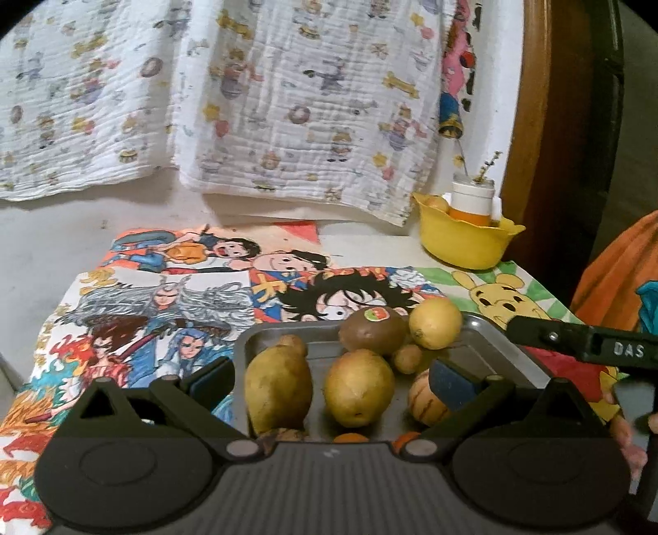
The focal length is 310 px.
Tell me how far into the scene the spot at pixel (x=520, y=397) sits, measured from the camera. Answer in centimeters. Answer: roughly 7.9 centimeters
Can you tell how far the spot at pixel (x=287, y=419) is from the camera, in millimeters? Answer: roughly 187 millimeters
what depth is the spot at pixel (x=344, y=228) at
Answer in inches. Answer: roughly 23.3 inches
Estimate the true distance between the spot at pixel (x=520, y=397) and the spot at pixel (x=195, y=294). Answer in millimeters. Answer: roughly 353 millimeters
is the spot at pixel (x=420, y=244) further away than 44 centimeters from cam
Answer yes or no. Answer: yes
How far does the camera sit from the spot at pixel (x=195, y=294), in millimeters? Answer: roughly 348 millimeters
